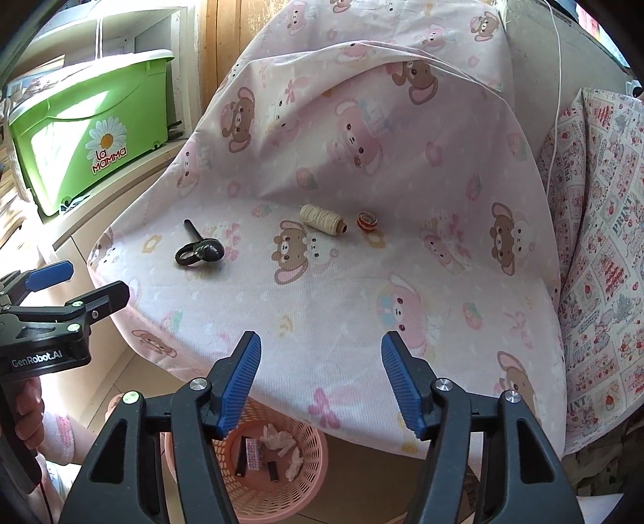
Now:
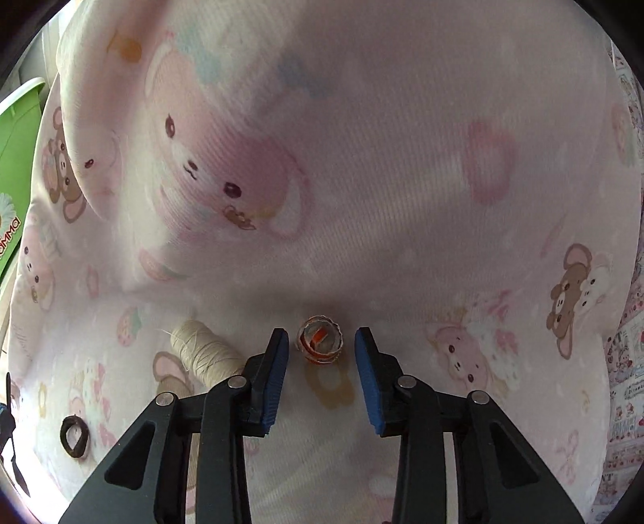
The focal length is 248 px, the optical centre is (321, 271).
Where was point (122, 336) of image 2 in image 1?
[256, 214]
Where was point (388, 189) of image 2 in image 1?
[404, 159]
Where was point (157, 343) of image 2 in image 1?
[284, 217]
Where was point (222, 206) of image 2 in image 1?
[355, 155]
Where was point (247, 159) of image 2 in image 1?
[369, 142]
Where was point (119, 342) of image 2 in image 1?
[253, 216]
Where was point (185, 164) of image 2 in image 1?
[350, 138]
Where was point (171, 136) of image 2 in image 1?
[348, 129]
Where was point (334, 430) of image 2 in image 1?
[375, 254]
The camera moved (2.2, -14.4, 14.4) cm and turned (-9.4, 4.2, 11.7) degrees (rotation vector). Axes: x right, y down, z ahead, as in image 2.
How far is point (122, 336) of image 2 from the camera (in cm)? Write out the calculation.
Match in image 1: (256, 214)
Lens distortion: too large to triangulate
Estimated depth ≈ 12.9 cm
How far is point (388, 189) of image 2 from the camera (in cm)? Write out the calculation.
Match in image 1: (404, 159)
Lens distortion: too large to triangulate
Estimated depth ≈ 6.9 cm
